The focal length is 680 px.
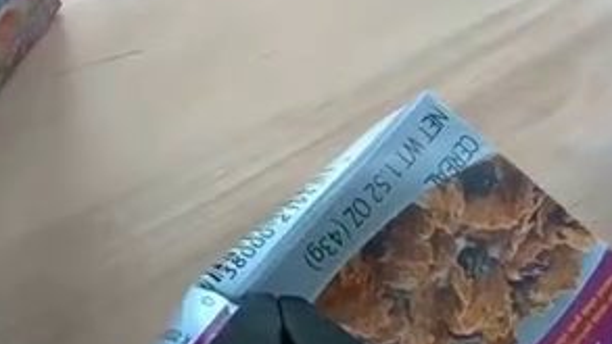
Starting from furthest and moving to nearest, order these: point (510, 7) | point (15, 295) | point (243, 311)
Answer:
point (510, 7) → point (15, 295) → point (243, 311)

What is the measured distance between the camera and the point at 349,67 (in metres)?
0.153

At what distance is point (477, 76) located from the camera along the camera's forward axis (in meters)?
0.161

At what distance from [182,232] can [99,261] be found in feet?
0.057

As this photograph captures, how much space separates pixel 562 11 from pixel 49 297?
0.442 feet

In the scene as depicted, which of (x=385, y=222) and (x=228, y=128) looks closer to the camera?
(x=385, y=222)

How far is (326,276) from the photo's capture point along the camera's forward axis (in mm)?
106

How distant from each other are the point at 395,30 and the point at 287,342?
9.2 centimetres

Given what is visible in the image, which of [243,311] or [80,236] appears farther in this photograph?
[80,236]

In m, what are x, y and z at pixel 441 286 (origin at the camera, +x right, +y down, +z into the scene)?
(0.021, 0.018, 0.109)

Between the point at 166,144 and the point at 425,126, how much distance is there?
52 mm

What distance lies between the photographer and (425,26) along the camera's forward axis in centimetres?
16.1

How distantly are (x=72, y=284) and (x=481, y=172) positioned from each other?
0.253ft

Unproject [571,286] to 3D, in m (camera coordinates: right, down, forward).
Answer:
(0.043, 0.019, 0.117)

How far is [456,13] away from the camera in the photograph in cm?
16.4

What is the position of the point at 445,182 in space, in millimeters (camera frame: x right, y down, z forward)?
(23, 2, 116)

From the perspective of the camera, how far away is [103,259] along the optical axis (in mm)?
127

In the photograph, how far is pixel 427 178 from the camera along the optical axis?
0.379ft

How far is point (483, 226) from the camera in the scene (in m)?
0.115

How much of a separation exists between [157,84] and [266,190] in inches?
1.25

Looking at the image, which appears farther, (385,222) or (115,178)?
(115,178)

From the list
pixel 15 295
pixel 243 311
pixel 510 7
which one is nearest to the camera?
pixel 243 311

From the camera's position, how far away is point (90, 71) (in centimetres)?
13.7
